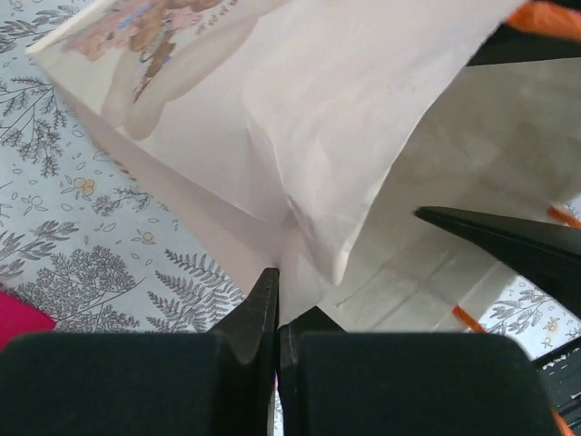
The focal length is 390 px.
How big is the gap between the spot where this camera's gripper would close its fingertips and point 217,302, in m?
0.198

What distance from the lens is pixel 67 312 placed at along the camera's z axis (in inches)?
12.35

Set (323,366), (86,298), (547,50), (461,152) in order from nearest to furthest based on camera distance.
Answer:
(323,366) < (547,50) < (461,152) < (86,298)

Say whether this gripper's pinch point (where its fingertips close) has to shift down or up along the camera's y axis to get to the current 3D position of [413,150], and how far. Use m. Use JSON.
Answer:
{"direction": "up", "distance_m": 0.062}

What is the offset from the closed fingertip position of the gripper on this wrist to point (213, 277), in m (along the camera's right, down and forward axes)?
(-0.062, 0.030, 0.183)

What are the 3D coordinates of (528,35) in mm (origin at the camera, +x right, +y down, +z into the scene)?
(89, -68, 146)

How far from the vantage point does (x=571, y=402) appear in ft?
1.196

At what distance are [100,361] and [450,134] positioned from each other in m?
0.244

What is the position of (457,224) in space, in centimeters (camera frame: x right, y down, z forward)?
(7.2, 0.3, 16.9)

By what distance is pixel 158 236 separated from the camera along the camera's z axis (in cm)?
32.9

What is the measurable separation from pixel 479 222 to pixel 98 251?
28.8 centimetres

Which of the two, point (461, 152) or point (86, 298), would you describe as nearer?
point (461, 152)

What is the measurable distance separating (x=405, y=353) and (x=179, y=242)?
315 mm

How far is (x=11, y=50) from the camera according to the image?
0.326 metres

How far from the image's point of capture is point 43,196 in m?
0.319

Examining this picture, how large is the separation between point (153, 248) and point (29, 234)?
0.329 feet

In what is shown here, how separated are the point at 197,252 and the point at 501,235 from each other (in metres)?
0.242

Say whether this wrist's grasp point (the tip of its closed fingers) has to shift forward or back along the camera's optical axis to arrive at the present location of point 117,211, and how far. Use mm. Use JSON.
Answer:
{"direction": "forward", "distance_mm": 177}

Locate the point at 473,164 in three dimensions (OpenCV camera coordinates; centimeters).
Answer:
(10.8, -3.2, 23.2)

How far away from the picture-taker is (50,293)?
0.313 metres

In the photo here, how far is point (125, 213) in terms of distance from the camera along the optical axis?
0.327 m

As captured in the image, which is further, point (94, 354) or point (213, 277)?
point (213, 277)

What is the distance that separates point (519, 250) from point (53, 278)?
1.080ft

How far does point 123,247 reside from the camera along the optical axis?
0.324 m

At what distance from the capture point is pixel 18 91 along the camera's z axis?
324 mm

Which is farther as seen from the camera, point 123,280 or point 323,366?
point 123,280

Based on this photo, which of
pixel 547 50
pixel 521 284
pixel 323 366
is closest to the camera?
pixel 323 366
